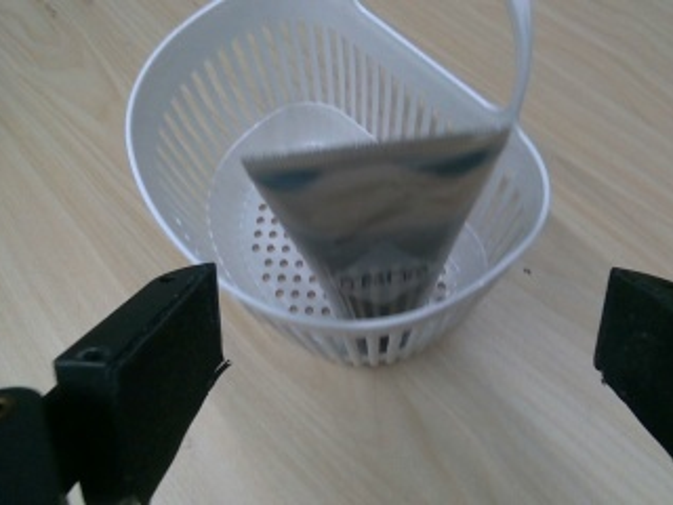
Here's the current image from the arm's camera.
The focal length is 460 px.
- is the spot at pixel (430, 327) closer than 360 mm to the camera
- Yep
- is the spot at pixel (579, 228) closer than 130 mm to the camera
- Nope
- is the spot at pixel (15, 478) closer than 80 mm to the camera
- Yep
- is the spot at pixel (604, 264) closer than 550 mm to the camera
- Yep
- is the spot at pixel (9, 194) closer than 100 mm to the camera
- Nope
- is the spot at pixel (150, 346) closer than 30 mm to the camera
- Nope
